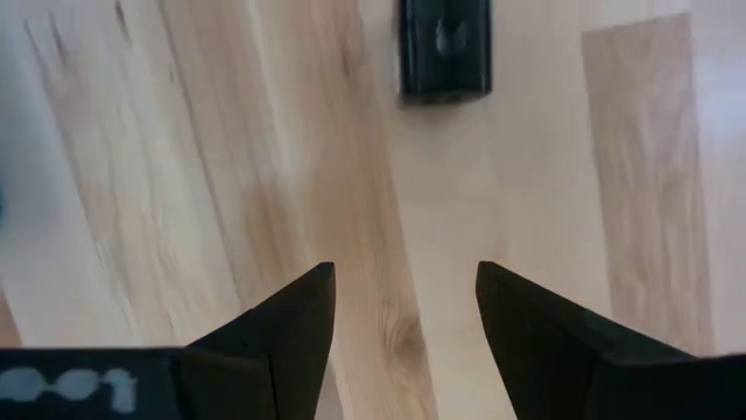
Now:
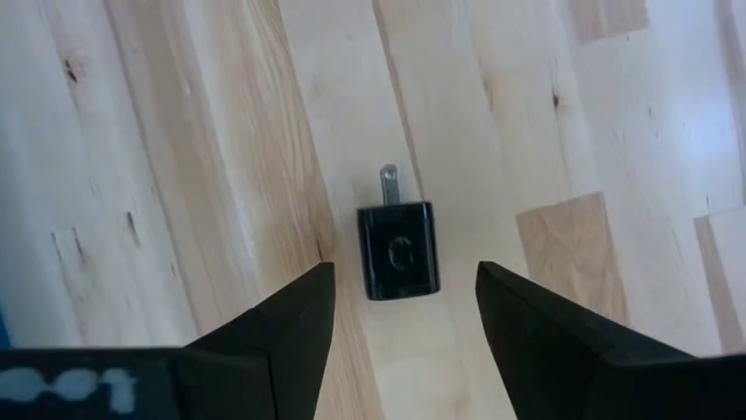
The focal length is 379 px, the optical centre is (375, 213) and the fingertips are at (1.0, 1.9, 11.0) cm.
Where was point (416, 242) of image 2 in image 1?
[470, 23]
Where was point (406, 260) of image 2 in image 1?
[456, 42]
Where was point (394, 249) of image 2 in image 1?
[443, 26]
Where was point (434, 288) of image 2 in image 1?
[484, 89]
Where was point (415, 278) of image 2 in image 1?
[465, 65]
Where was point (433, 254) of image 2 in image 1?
[486, 47]
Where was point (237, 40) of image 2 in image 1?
out of view
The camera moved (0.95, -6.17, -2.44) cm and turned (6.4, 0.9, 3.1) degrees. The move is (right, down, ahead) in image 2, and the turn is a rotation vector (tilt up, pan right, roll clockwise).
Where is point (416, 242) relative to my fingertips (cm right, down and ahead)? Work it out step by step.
Same point in image 1: (470, 23)
Lens distortion: small
With the camera's turn undone = (470, 23) rotated by (-6.4, -0.9, -3.1) degrees = (451, 70)
Disparity in y = 70 - 242 = -172 px
Pixels from centre = 70 - 213 = -143 px
Depth = (focal length * move down - pixels from centre * move ahead) / disparity = (379 * (-6.17) - (-143) * (-2.44)) / (-172) = (-2338.43 - 348.92) / (-172) = -2687.35 / (-172) = 15.6 cm
Right of the camera = (x - centre x) * depth / focal length = (416 - 375) * 15.6 / 379 = 1.7 cm
Down from the camera = (y - centre y) * depth / focal length = (242 - 213) * 15.6 / 379 = 1.2 cm
Offset = (right, down, depth) - fingertips = (1.7, 1.2, 15.6) - (1.0, 1.9, 11.0) = (0.7, -0.7, 4.6) cm
Between the fingers? no
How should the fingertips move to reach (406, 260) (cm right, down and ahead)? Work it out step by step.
Same point in image 1: (456, 42)
Lens distortion: small
With the camera's turn undone = (456, 42) rotated by (-6.4, -0.9, -3.1) degrees = (439, 87)
Disparity in y = 87 - 260 = -173 px
Pixels from centre = 87 - 213 = -126 px
Depth = (focal length * move down - pixels from centre * move ahead) / disparity = (379 * (-6.17) - (-126) * (-2.44)) / (-173) = (-2338.43 - 307.44) / (-173) = -2645.87 / (-173) = 15.3 cm
Right of the camera = (x - centre x) * depth / focal length = (406 - 375) * 15.3 / 379 = 1.3 cm
Down from the camera = (y - centre y) * depth / focal length = (260 - 213) * 15.3 / 379 = 1.9 cm
Offset = (right, down, depth) - fingertips = (1.3, 1.9, 15.3) - (1.0, 1.9, 11.0) = (0.3, 0.0, 4.3) cm
Between the fingers? no
